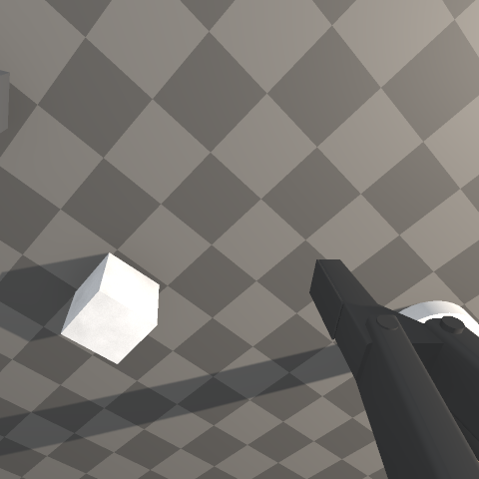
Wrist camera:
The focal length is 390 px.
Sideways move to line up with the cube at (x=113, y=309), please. left 1.5 in
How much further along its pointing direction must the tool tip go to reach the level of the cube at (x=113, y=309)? 4.9 in
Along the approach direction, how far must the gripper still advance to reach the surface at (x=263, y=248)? 7.0 in
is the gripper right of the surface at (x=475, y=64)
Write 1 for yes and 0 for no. 0
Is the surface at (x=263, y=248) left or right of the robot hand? right
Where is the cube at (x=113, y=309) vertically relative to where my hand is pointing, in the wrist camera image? down 4.5 in
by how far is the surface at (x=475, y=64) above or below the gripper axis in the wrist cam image up 1.7 in
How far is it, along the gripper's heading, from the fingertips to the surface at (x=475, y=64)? 7.0 in
